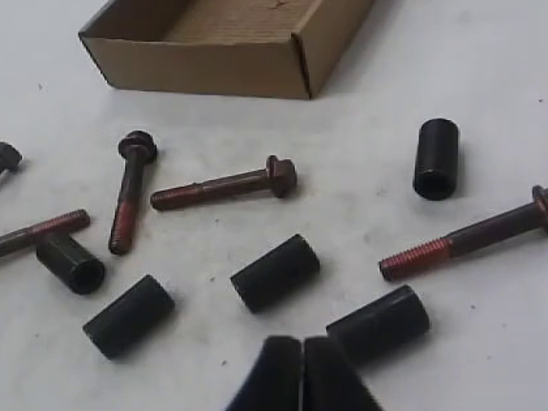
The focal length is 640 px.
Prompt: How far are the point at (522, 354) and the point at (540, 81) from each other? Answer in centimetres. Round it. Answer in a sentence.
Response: The real-world distance between the point at (522, 354) and the point at (540, 81) is approximately 15 centimetres.

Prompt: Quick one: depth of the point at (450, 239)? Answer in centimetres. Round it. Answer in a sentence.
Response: The z-distance from the camera to the point at (450, 239) is 24 centimetres.

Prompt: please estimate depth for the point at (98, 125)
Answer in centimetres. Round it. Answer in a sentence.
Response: The z-distance from the camera to the point at (98, 125) is 39 centimetres.

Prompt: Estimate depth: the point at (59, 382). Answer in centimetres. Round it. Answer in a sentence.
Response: Looking through the camera, the point at (59, 382) is about 27 centimetres away.

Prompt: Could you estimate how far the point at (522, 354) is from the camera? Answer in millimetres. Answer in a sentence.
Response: The point at (522, 354) sits 212 millimetres from the camera.

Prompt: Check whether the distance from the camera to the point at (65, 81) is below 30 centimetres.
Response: no

